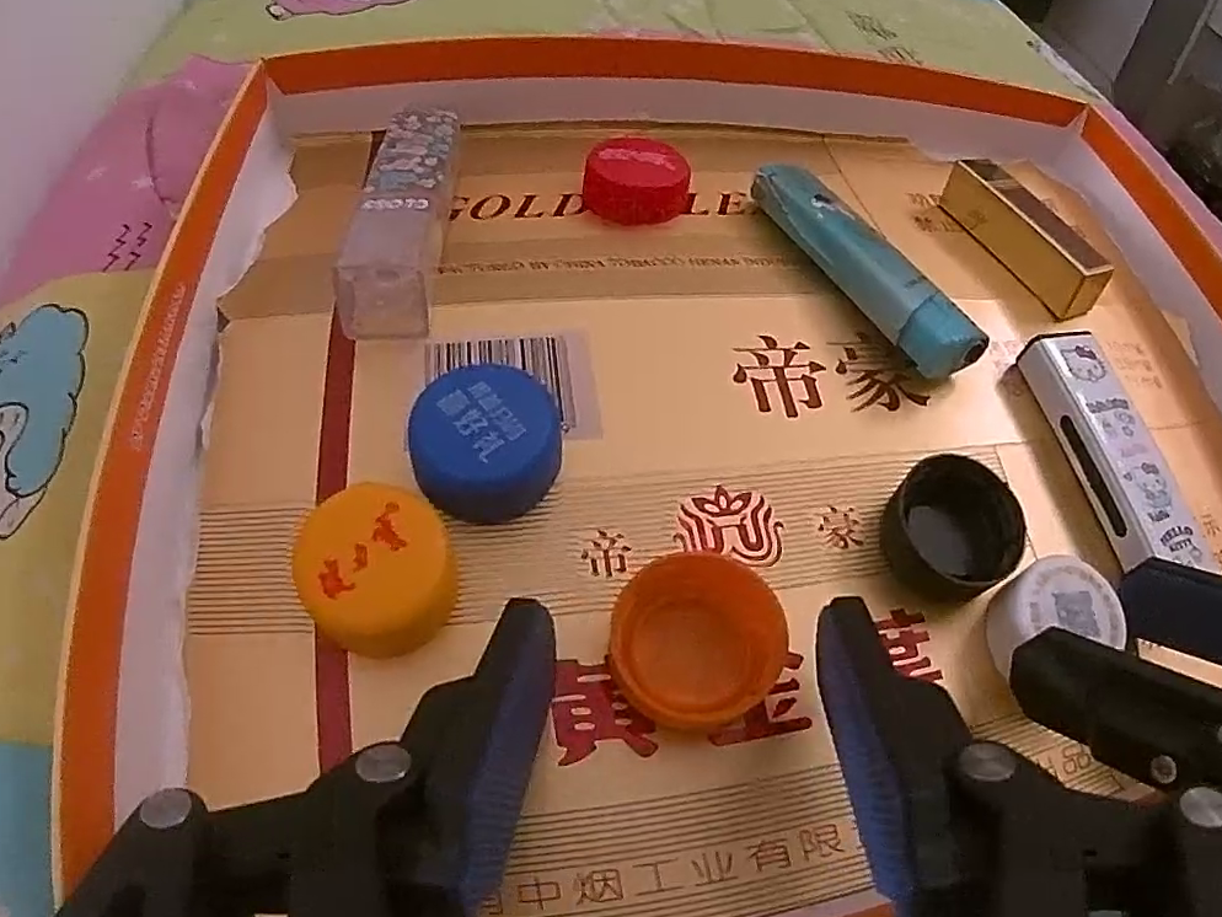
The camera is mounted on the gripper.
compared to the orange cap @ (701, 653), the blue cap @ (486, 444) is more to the left in this shot.
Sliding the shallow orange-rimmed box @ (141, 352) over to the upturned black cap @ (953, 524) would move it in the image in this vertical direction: down.
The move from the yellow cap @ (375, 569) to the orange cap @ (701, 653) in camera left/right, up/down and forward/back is 5.5cm to the right, 1.5cm down and 0.8cm forward.
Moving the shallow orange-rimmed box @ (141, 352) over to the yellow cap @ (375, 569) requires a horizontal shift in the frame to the right.
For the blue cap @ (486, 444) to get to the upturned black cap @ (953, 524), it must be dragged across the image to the right.
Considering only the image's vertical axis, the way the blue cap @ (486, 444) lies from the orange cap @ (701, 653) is up.
